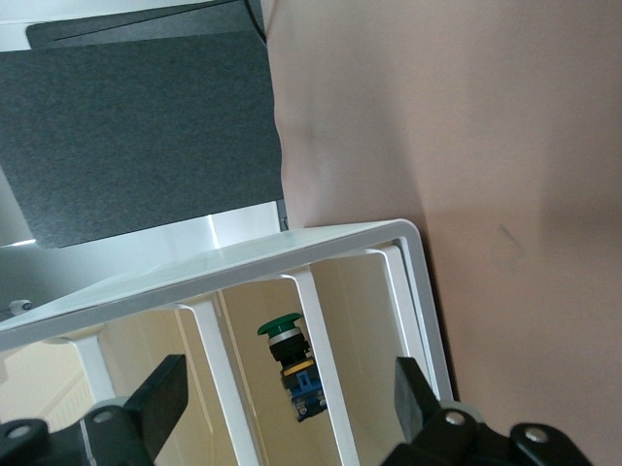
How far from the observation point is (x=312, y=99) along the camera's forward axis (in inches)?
16.76

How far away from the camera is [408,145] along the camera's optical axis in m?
0.262

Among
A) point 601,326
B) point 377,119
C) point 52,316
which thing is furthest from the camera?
point 377,119

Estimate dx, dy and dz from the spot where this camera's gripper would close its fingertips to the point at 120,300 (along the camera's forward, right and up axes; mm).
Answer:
(50, -100, 26)

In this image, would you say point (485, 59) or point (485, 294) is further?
point (485, 294)

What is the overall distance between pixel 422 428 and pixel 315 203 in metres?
0.406

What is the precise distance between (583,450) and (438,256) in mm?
127

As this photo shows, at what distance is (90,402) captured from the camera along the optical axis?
8.96 inches

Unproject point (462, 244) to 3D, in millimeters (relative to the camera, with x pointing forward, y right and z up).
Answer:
(231, 91, -4)

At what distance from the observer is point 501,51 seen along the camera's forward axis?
171 millimetres

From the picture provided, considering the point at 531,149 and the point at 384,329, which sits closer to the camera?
the point at 531,149

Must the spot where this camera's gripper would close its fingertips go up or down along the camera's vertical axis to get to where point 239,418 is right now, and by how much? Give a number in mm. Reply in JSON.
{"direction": "down", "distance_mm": 53}

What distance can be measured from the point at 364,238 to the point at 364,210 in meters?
0.109

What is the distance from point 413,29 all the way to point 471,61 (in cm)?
5.7

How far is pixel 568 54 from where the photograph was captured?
0.143m

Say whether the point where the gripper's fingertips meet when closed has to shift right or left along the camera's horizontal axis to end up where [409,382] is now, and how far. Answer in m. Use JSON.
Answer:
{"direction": "right", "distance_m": 0.044}

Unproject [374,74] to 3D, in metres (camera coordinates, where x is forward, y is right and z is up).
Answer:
(0.284, 0.046, 0.123)

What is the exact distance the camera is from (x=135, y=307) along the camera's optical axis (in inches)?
8.51

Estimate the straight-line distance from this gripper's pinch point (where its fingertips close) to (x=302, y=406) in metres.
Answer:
0.134

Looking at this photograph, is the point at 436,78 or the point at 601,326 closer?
the point at 601,326

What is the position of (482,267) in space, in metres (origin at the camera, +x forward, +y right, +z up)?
(0.218, 0.098, -0.018)

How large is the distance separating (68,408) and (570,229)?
0.291m

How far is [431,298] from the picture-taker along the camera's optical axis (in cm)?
26.8

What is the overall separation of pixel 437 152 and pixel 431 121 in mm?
19

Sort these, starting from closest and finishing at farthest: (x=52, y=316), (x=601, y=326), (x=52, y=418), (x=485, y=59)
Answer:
(x=601, y=326) < (x=485, y=59) < (x=52, y=316) < (x=52, y=418)

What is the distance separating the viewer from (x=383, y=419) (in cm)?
32.5

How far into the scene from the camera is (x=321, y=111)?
40.7 cm
